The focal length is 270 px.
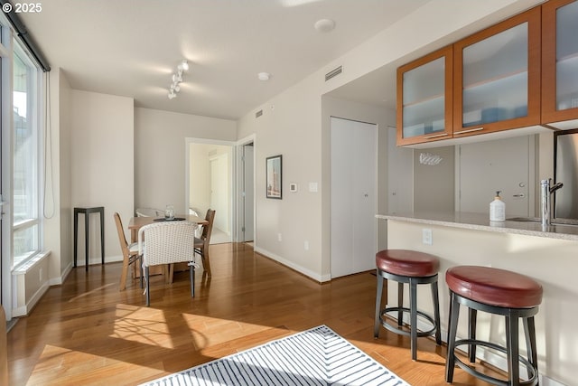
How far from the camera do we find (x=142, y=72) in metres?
3.46

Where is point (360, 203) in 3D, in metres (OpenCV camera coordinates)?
(1.00, 0.15, 3.81)

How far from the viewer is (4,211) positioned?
234 cm

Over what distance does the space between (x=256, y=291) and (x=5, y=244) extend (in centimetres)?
232

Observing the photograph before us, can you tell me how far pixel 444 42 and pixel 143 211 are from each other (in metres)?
4.79

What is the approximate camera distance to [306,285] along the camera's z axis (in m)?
3.38

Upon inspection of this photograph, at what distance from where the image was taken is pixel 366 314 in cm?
258

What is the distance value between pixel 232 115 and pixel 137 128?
1.72 m

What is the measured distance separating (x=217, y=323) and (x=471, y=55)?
118 inches

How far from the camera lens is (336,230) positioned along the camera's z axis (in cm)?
360

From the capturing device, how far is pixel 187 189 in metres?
5.29

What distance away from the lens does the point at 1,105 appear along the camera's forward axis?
2.35 m

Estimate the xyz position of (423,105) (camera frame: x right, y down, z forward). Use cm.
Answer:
(120, -79, 246)

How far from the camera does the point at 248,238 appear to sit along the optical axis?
6043mm

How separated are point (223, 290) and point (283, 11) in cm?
287

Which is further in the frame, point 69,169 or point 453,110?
point 69,169

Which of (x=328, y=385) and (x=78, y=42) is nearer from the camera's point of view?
(x=328, y=385)

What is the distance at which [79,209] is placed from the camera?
13.2 feet

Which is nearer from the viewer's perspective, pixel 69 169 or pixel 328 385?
pixel 328 385

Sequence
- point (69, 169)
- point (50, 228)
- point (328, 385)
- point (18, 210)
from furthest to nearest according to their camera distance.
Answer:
point (69, 169)
point (50, 228)
point (18, 210)
point (328, 385)

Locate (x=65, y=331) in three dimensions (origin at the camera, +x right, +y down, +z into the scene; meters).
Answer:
(-1.82, 1.13, 2.24)

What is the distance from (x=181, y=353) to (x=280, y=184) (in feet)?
8.99

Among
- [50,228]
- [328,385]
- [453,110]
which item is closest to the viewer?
[328,385]
